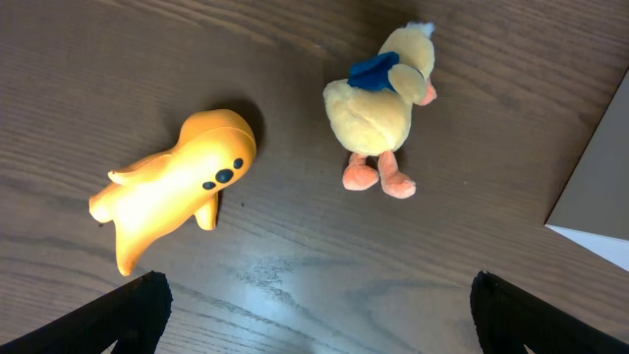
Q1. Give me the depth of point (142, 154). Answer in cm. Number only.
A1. 30.2

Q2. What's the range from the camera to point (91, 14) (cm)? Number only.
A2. 30.2

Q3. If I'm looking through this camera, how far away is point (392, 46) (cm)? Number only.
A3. 25.7

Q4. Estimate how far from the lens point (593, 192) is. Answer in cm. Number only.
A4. 26.9

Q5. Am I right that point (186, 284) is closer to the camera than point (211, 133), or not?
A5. no

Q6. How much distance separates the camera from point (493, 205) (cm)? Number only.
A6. 30.7

